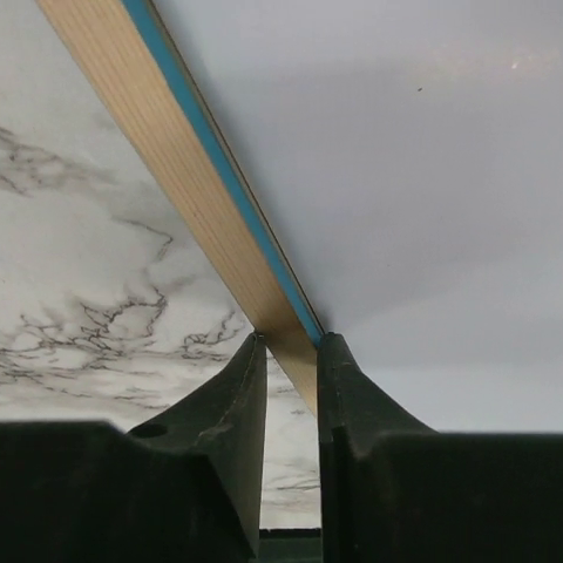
How far should you strafe to line up with the blue strip?
1. left: 3 cm 2. right: 3 cm
Answer:
1
Estimate depth: the blue strip.
1. 4 cm 2. 9 cm
Answer:
2
